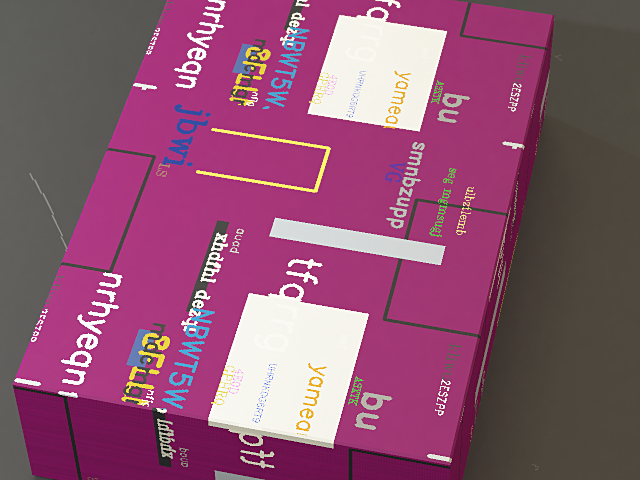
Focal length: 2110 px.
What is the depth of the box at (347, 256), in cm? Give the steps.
Physical size ≈ 16.4 cm
Opposite edges: (88, 198), (504, 292)
Size in pixels = √((504 − 88)² + (292 − 198)²) = 426 px
Distance from the camera = focal length × physical size ÷ size in pixels = 2110 × 16.4 ÷ 426 = 81.2 cm
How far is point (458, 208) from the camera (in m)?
0.79
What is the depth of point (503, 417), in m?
0.80
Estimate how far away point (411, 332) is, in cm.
75.4
